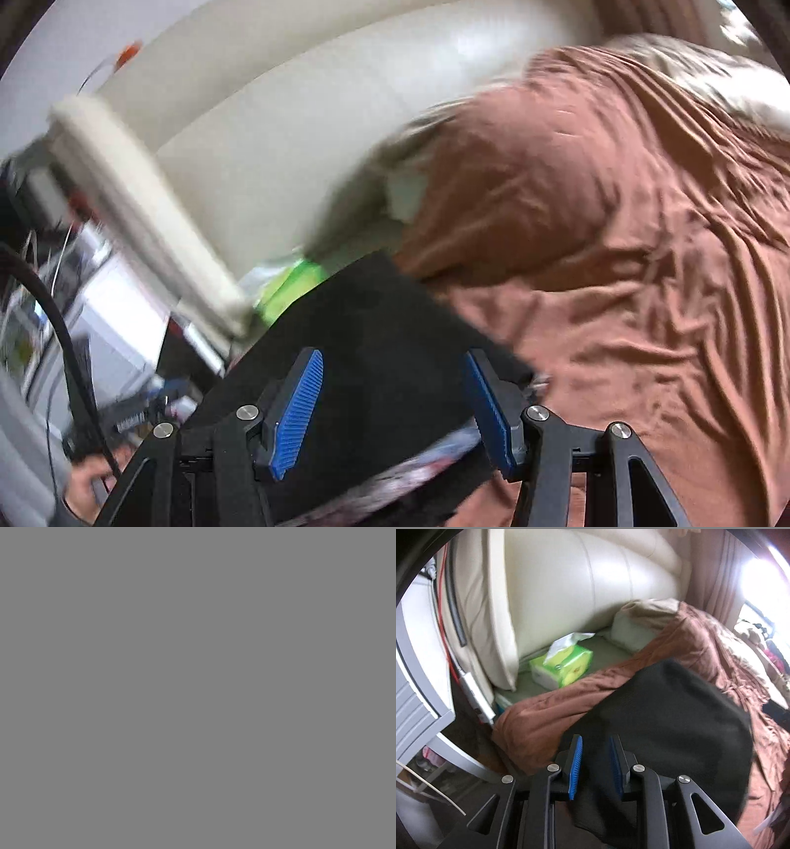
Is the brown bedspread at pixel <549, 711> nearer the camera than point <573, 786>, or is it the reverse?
Point <573, 786> is closer to the camera.
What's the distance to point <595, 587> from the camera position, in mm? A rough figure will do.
I'd say 357 mm.
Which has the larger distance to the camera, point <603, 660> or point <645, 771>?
Point <603, 660> is further.
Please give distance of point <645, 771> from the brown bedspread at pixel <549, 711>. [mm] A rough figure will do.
About 225 mm apart.
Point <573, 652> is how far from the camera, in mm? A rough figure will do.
Point <573, 652> sits about 327 mm away.
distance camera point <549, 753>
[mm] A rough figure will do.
Close to 218 mm.
